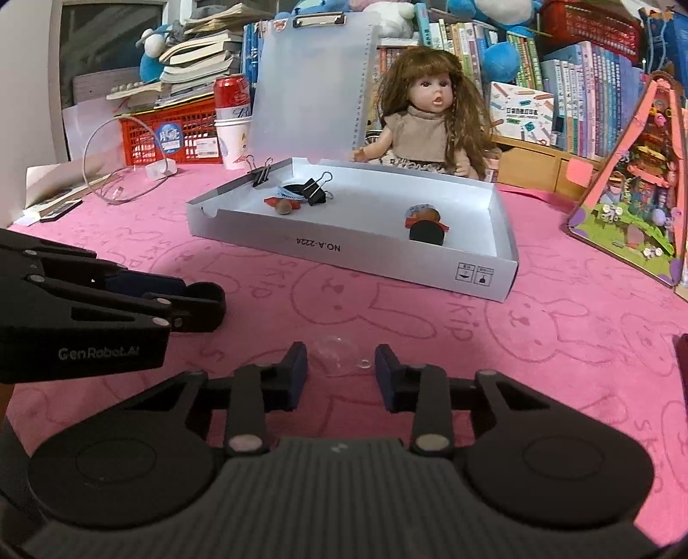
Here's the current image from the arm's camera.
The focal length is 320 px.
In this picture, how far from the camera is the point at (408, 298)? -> 22.5 cm
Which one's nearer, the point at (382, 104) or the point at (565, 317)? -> The point at (565, 317)
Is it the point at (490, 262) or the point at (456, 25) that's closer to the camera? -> The point at (490, 262)
